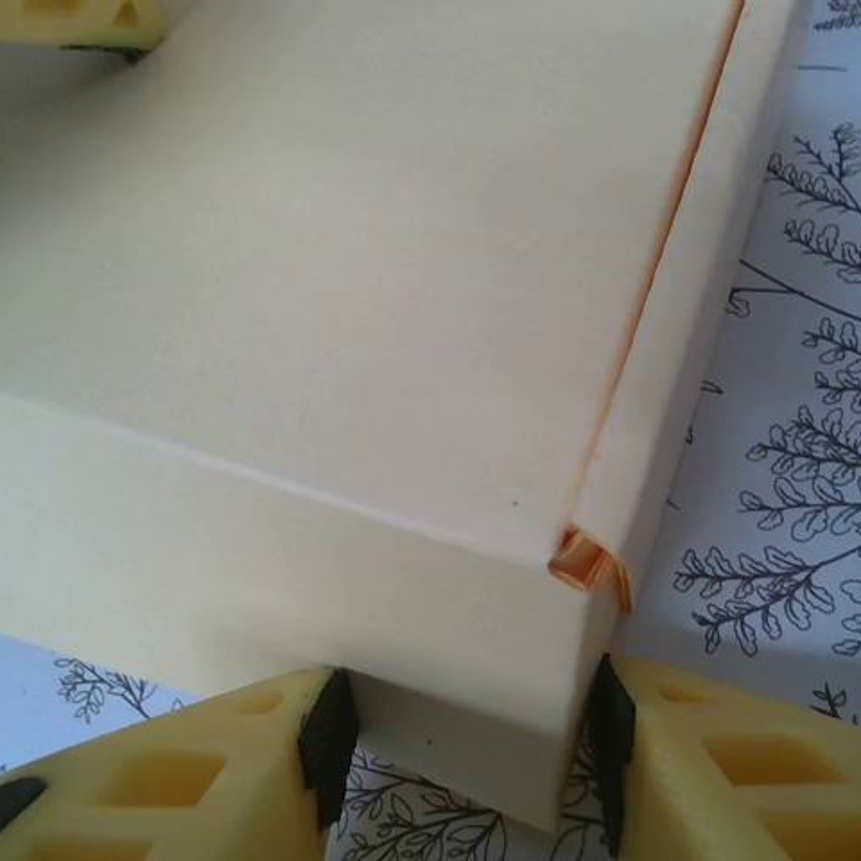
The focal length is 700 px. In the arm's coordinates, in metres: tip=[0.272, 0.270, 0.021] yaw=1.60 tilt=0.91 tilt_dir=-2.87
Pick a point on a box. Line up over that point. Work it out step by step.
Box: pixel (330, 269)
Going straight down, the gripper lands at: (467, 696)
Gap right in the picture ≈ -0.009 m
Gap up in the picture ≈ 0.052 m
Picture right, in the arm's axes = (cos(yaw), sin(yaw)) = (cos(1.60), sin(1.60)) = (-0.029, 1.000)
Picture up, in the arm's axes = (-sin(yaw), cos(yaw)) = (-1.000, -0.029)
Move = gap right · picture right + gap up · picture up = -0.009 · (-0.029, 1.000) + 0.052 · (-1.000, -0.029) = (-0.052, -0.011) m
Target = tip + move = (0.272, 0.270) + (-0.052, -0.011) = (0.220, 0.259) m
Length of the move = √((-0.052)² + (-0.011)²) = 0.053 m
Lined up before the move (within 0.02 m)? 0.053 ≥ 0.02, so no
